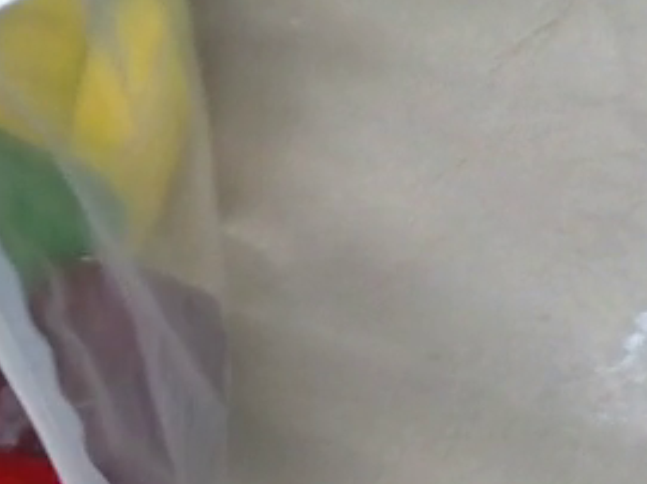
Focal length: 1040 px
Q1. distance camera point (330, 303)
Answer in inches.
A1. roughly 13.0 inches

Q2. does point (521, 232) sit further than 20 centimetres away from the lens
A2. yes

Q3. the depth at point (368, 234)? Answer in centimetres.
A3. roughly 33.2 centimetres

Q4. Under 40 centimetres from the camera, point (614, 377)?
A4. yes

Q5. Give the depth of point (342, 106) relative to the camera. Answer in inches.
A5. roughly 13.5 inches

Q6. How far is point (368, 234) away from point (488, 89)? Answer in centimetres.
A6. roughly 5.8 centimetres

